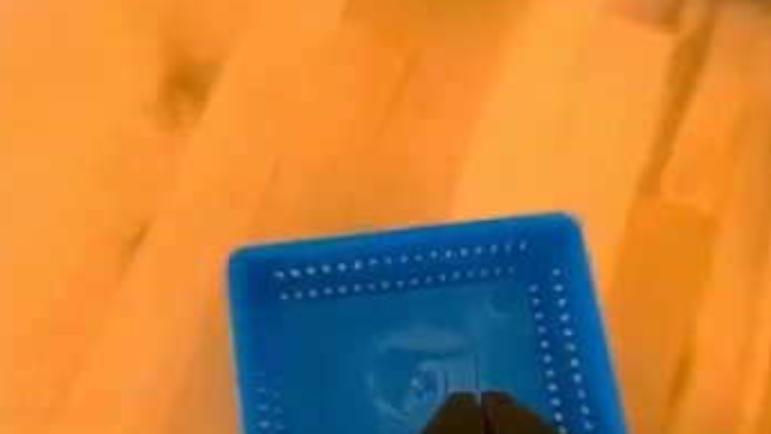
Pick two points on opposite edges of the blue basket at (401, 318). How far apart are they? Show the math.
Real span ≈ 14.9 cm
Edges: (239, 390), (604, 344)
Apparent span = √((604 − 239)² + (390 − 344)²) = 368 px
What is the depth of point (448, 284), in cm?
35.1
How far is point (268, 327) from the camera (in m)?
0.32
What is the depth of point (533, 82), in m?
0.40
